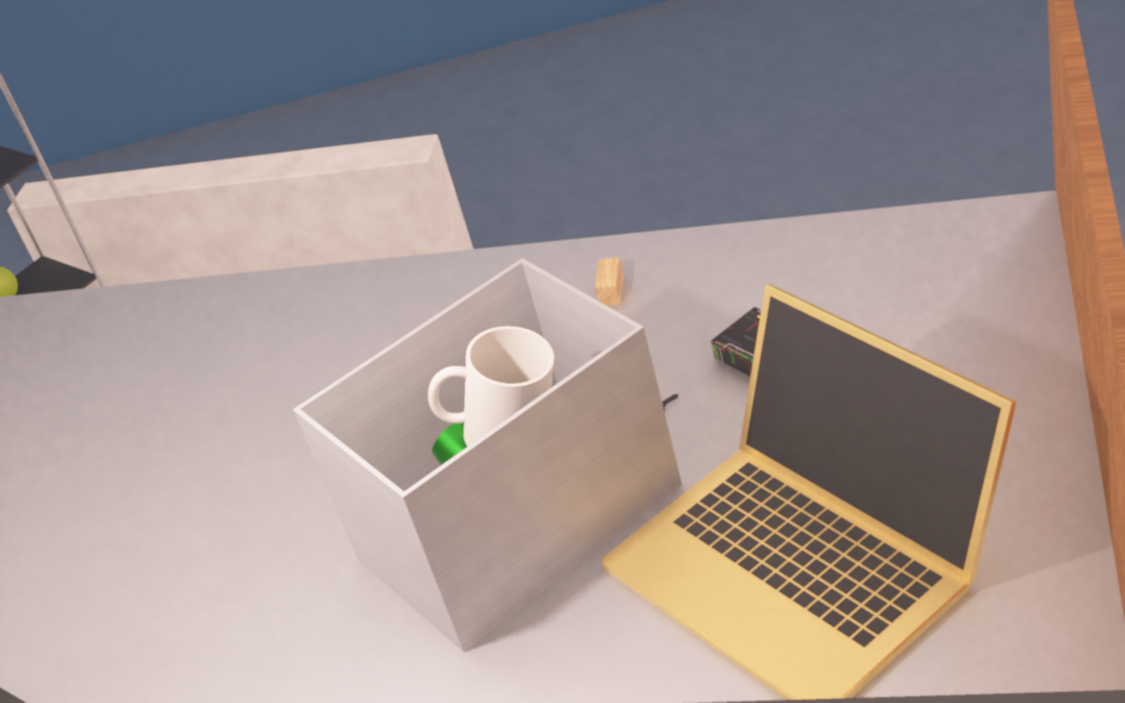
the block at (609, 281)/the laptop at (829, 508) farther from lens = The block.
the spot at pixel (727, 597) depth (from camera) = 1.61 metres.
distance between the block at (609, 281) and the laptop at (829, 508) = 0.48 metres.
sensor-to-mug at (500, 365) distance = 1.67 metres.
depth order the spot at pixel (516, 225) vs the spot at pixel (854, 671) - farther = The spot at pixel (516, 225).
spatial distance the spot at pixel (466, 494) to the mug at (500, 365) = 0.16 metres.
